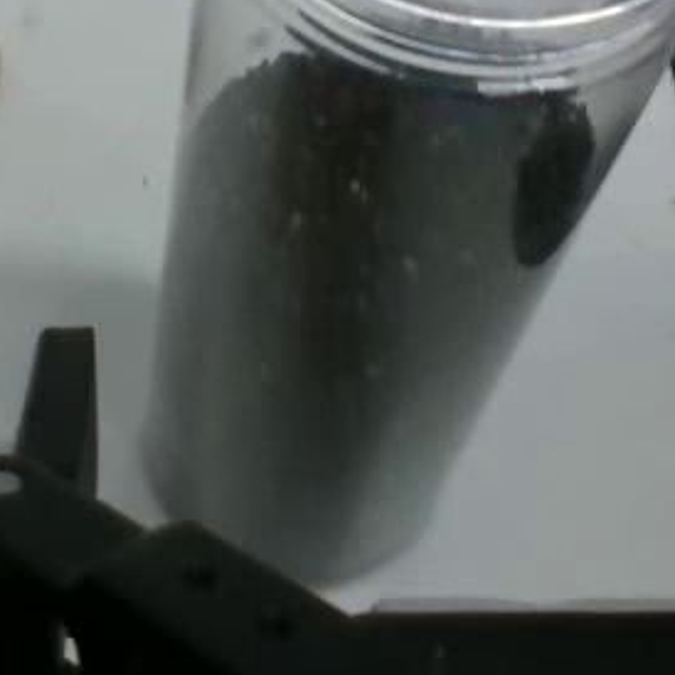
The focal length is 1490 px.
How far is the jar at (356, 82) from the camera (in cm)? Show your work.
Physical size ~ 5.8 cm
Edge pixels: (195, 17), (599, 181)
Size in pixels = sqrt((599 - 195)**2 + (181 - 17)**2) = 436 px
Distance from the camera = focal length * physical size / size in pixels = 1490 * 5.8 / 436 = 19.8 cm
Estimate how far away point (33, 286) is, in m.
0.338
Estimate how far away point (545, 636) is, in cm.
11.5
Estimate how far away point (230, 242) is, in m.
0.220
